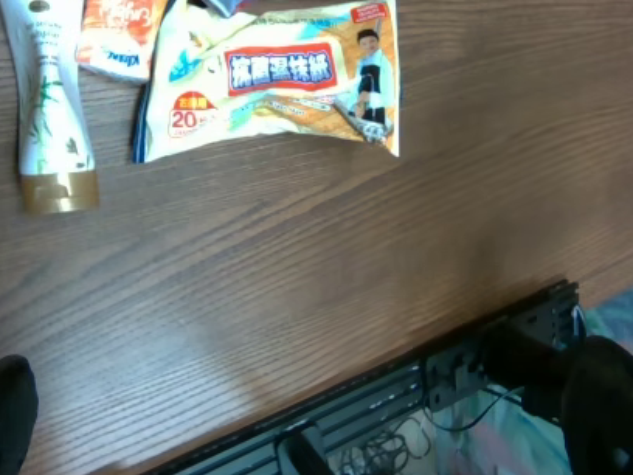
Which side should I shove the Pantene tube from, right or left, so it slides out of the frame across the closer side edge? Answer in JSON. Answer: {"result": "right"}
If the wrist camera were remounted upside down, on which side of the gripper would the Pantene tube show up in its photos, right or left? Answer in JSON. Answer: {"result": "right"}
